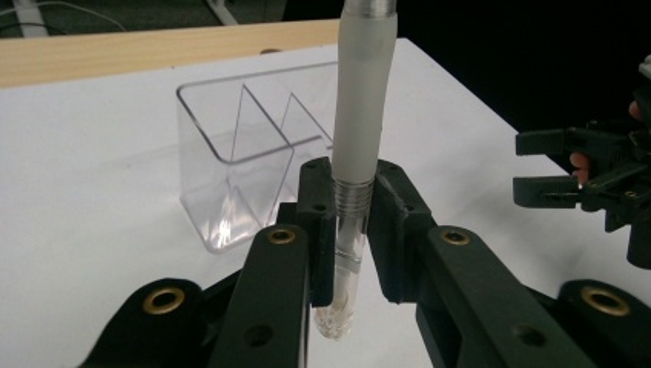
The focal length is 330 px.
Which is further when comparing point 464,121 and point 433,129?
point 464,121

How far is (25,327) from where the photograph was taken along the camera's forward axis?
17.8 centimetres

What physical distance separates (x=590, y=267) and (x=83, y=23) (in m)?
1.656

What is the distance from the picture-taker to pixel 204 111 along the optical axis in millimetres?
200

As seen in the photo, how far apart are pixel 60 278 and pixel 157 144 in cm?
12.0

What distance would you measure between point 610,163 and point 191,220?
0.335 m

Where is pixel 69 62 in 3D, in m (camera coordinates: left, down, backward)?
(0.254, -0.122, -0.328)

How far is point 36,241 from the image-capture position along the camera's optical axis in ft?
0.672

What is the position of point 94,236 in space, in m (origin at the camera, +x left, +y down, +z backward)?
(0.152, 0.035, -0.217)

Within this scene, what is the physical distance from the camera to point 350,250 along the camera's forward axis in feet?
0.341

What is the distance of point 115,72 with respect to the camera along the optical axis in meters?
0.338

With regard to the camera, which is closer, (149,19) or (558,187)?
(558,187)

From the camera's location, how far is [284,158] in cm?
18.6

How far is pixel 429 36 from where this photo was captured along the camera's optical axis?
840 mm

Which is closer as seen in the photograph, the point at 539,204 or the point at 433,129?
the point at 539,204

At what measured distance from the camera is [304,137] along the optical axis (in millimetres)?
238

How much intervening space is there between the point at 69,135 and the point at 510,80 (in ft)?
2.520
